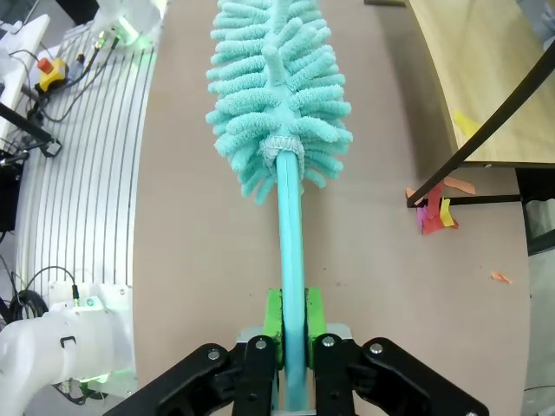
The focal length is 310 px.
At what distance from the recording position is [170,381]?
8.5 cm

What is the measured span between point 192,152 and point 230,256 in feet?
0.548

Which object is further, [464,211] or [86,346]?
[86,346]

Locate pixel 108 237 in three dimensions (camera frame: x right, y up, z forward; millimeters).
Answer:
(-350, -46, 589)

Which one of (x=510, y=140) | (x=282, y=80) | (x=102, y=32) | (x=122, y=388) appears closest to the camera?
(x=282, y=80)

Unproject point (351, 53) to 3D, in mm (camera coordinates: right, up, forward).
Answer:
(124, 267, 459)

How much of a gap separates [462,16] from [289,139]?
0.336 metres

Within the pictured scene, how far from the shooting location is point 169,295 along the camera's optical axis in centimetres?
41.2

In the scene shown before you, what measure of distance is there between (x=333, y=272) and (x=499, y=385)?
32.2 cm

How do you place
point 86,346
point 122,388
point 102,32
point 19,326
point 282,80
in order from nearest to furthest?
point 282,80, point 19,326, point 86,346, point 122,388, point 102,32

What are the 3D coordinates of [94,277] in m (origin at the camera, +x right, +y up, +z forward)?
(-0.384, -0.132, 0.573)

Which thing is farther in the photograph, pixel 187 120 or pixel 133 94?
pixel 133 94

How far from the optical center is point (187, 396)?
0.086m

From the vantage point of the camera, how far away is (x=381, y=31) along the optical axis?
0.464 m

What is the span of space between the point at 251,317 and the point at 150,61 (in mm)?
658

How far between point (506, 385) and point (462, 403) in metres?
0.437

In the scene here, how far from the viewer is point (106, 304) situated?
55.3 cm

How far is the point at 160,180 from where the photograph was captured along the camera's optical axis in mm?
448

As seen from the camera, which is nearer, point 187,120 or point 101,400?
point 187,120

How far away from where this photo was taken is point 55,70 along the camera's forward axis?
66.0cm

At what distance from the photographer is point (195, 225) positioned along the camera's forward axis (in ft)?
1.406

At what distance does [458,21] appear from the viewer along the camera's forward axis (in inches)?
10.93

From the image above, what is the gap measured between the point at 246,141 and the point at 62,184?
703 millimetres
